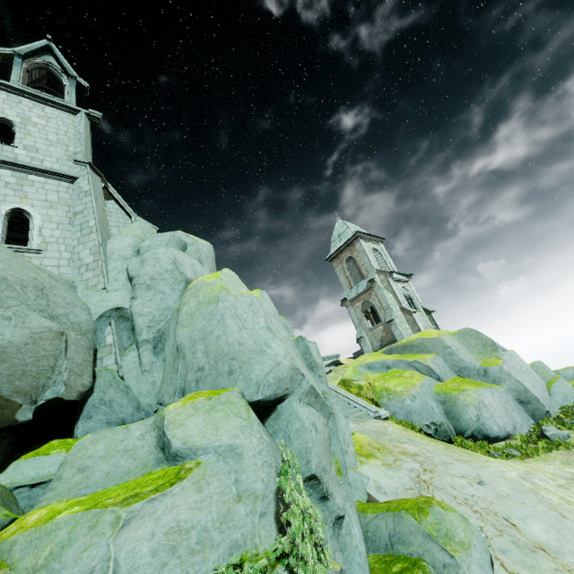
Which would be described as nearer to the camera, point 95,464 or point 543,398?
point 95,464

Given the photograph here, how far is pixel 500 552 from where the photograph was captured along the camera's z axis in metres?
6.68

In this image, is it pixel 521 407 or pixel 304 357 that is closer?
pixel 304 357

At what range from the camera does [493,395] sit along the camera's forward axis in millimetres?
16812

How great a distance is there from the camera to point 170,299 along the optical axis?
10.1 m

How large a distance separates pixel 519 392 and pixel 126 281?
2242cm

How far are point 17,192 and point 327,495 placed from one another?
1508 cm

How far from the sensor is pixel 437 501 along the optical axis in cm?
723

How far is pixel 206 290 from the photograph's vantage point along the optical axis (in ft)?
26.1

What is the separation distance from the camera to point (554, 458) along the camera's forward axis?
12.6 m

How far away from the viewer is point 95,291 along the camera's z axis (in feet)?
34.1

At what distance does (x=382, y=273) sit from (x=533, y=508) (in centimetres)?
2454

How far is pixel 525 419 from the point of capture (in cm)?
1714

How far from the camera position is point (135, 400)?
873 cm

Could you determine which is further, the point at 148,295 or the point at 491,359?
the point at 491,359

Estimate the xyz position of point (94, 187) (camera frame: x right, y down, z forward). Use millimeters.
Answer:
(-8683, -4473, 12953)

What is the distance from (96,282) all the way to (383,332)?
26260 millimetres

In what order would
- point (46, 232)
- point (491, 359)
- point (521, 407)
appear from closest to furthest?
point (46, 232) → point (521, 407) → point (491, 359)

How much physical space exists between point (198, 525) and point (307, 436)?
113 inches

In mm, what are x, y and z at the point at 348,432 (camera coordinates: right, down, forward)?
(2109, 5003, 9852)

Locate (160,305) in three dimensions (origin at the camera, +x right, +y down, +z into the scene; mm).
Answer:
(-4384, 635, 9914)

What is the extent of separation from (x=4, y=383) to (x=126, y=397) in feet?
11.3

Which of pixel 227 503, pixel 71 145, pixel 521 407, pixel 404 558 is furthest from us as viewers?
pixel 521 407
